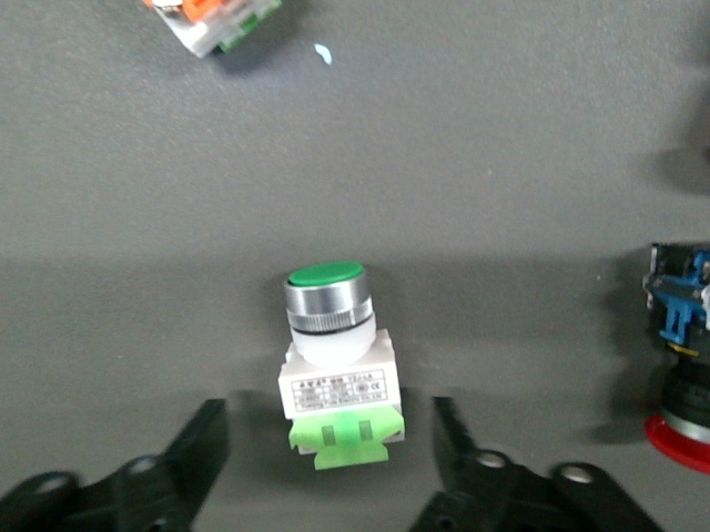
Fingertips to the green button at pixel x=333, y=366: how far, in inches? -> 2 in.
